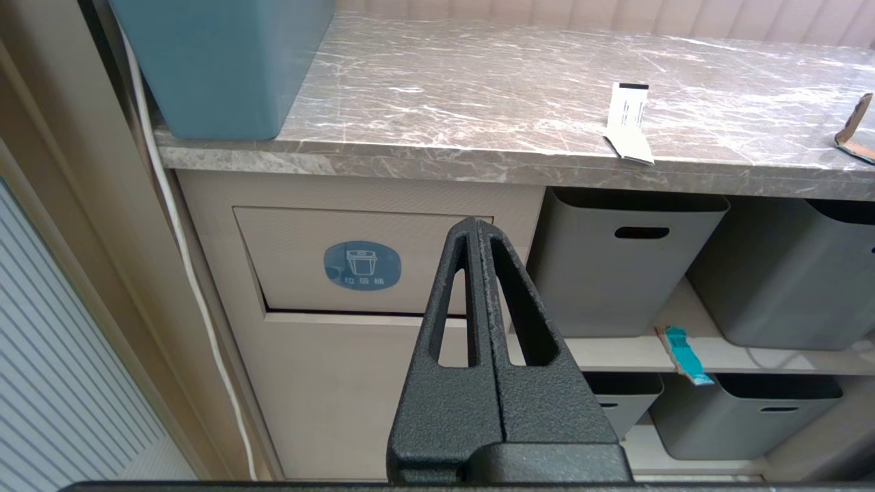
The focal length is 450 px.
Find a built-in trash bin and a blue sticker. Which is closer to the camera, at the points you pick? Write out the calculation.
Built-in trash bin: at (724, 421), depth ≈ 92.1 cm
Blue sticker: at (363, 264), depth ≈ 59.3 cm
Comparison: 59.3 < 92.1
Closer to the camera: blue sticker
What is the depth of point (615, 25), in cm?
84.7
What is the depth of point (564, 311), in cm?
75.2
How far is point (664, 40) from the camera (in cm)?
82.4
